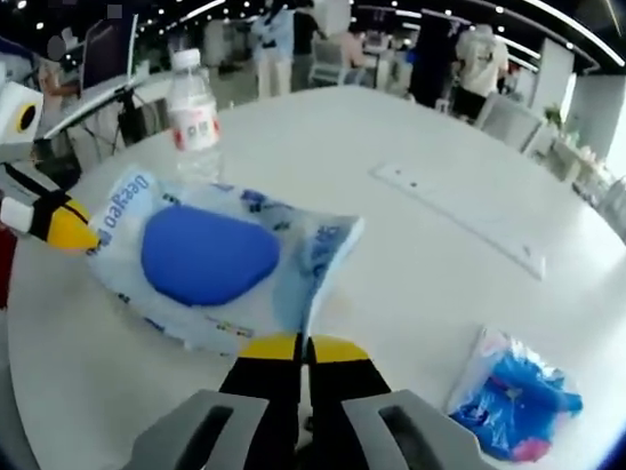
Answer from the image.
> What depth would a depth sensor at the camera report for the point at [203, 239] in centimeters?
approx. 15.7 cm
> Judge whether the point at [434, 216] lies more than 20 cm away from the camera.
yes
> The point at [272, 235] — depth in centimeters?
approx. 17.0 cm
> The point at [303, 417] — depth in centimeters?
approx. 12.2 cm
